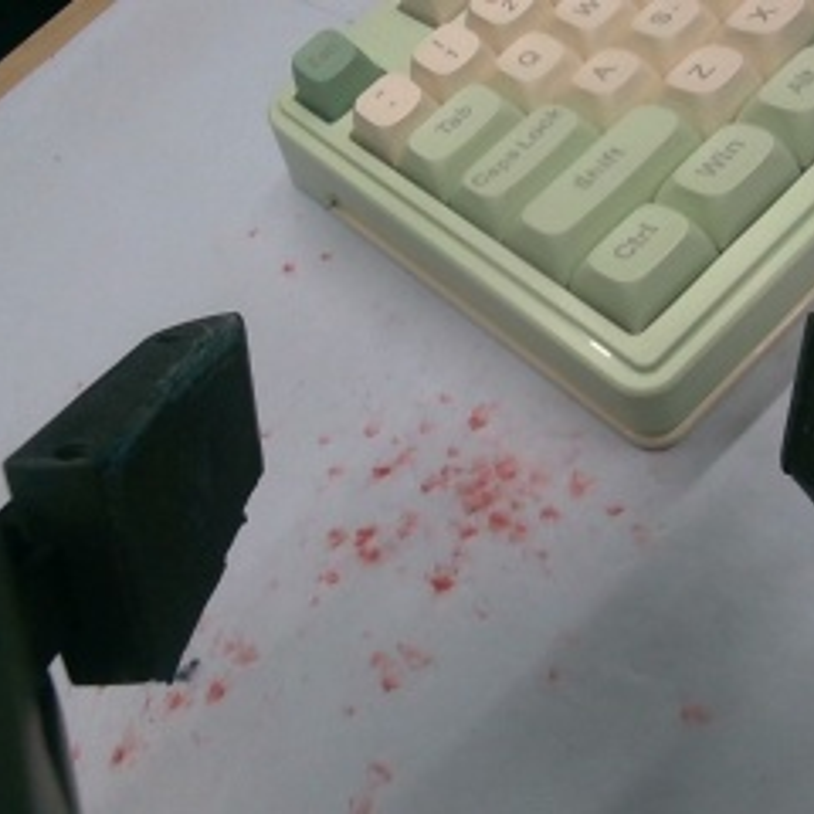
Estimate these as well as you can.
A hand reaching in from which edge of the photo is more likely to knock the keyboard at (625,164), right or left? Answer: Right.
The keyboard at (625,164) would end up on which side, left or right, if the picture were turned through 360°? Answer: Right.
